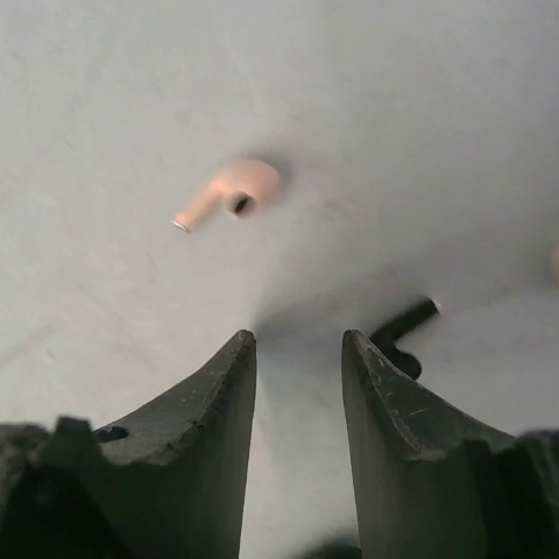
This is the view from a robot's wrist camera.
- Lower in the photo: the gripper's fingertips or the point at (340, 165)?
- the gripper's fingertips
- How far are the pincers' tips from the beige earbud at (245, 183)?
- 4.8 centimetres
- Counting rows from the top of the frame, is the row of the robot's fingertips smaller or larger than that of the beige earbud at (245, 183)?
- larger
